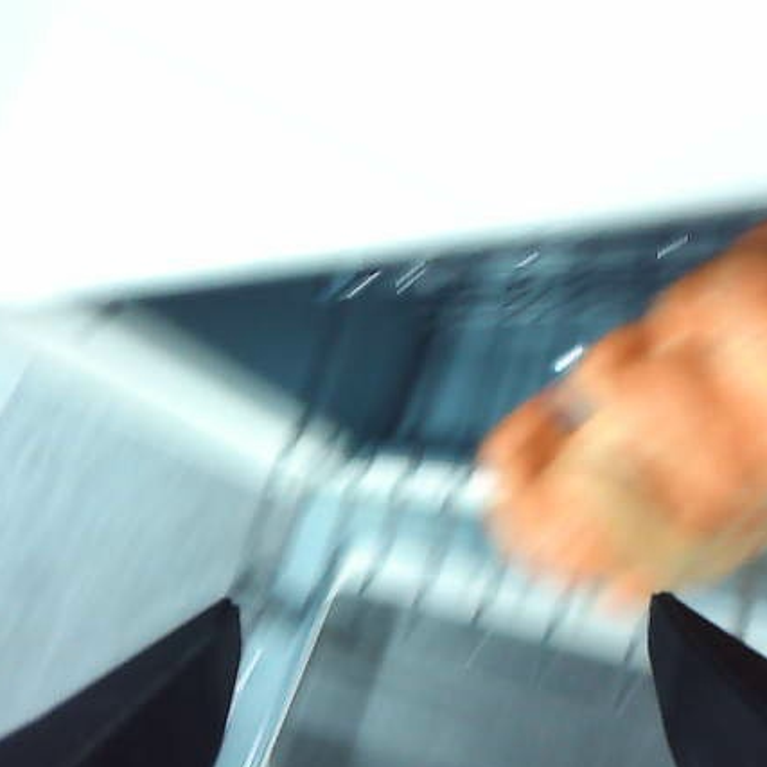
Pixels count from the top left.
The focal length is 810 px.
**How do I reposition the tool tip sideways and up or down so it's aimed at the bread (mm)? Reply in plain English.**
The planar move that aligns the end effector with the bread is 55 mm to the right and 17 mm up.

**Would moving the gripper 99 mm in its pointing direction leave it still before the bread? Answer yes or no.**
no

